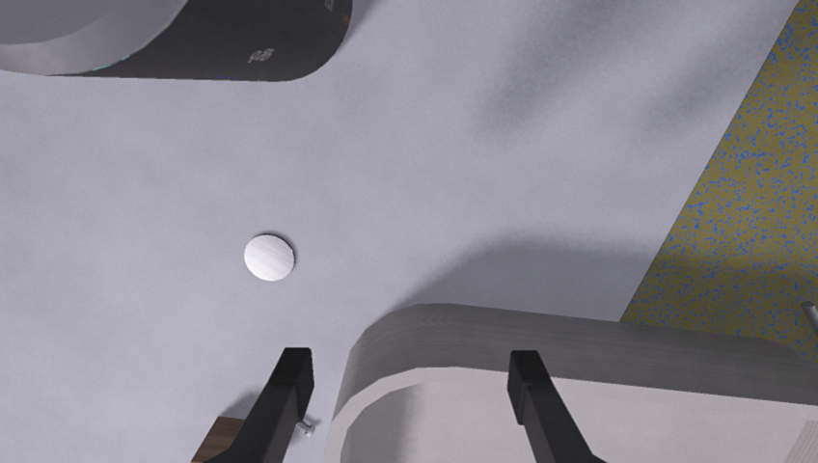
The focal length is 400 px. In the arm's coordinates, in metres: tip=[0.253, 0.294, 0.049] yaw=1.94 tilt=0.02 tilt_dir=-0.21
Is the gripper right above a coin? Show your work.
Coin: at (269, 257)
Spot straight below the gripper: (413, 257)
Error right in the picture ≈ -0.072 m
Error up in the picture ≈ 0.000 m
Picture right, in the arm's axes = (cos(yaw), sin(yaw)) = (cos(1.94), sin(1.94)) = (-0.361, 0.933)
Picture up, in the arm's axes = (-sin(yaw), cos(yaw)) = (-0.933, -0.361)
Move = error right × picture right + error up × picture up = -0.072 × (-0.361, 0.933) + 0.000 × (-0.933, -0.361) = (0.026, -0.067) m
New position = tip + move = (0.253, 0.294) + (0.026, -0.067) = (0.279, 0.227) m
Length of the move = √(0.026² + (-0.067)²) = 0.072 m
Lined up (within 0.02 m)? 0.072 ≥ 0.02, so no
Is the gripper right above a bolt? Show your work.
Bolt: at (307, 428)
Spot straight below the gripper: (413, 257)
Error right in the picture ≈ -0.061 m
Error up in the picture ≈ -0.107 m
Picture right, in the arm's axes = (cos(yaw), sin(yaw)) = (cos(1.94), sin(1.94)) = (-0.361, 0.933)
Picture up, in the arm's axes = (-sin(yaw), cos(yaw)) = (-0.933, -0.361)
Move = error right × picture right + error up × picture up = -0.061 × (-0.361, 0.933) + (-0.107) × (-0.933, -0.361) = (0.122, -0.018) m
New position = tip + move = (0.253, 0.294) + (0.122, -0.018) = (0.375, 0.276) m
Length of the move = √(0.122² + (-0.018)²) = 0.123 m
Lined up (within 0.02 m)? 0.123 ≥ 0.02, so no
